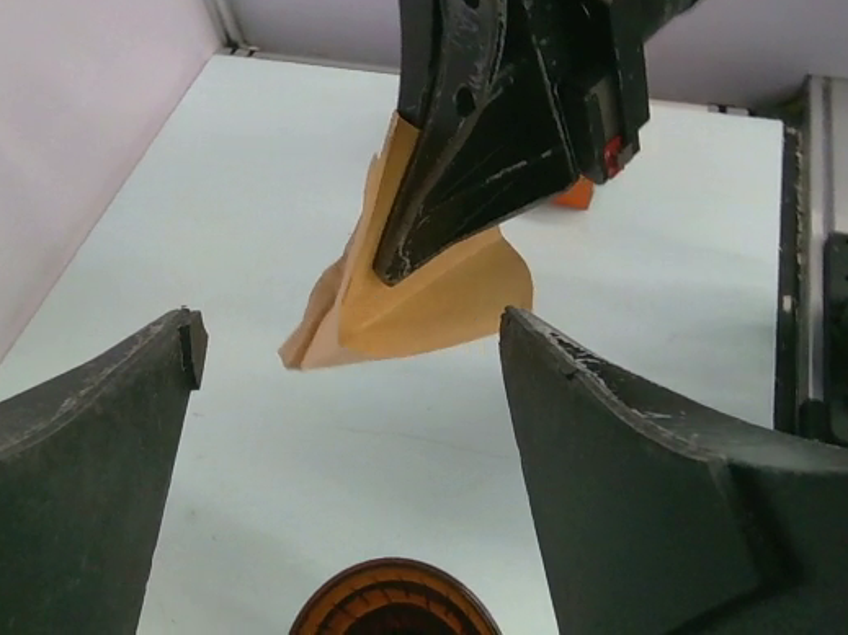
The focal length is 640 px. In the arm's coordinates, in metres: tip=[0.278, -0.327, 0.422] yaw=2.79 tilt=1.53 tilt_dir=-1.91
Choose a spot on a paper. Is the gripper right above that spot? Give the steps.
Paper: pixel (448, 304)
Where the gripper would land: (455, 597)
Offset right in the picture ≈ 0.023 m
Offset up in the picture ≈ 0.056 m
Picture right, in the arm's axes = (cos(yaw), sin(yaw)) = (cos(2.79), sin(2.79)) = (-0.939, 0.344)
Picture up, in the arm's axes = (-sin(yaw), cos(yaw)) = (-0.344, -0.939)
Move = offset right × picture right + offset up × picture up = 0.023 × (-0.939, 0.344) + 0.056 × (-0.344, -0.939) = (-0.041, -0.045) m
Target = tip + move = (0.278, -0.327) + (-0.041, -0.045) = (0.237, -0.372) m
Length of the move = √((-0.041)² + (-0.045)²) = 0.061 m
Lined up (within 0.02 m)? 0.061 ≥ 0.02, so no
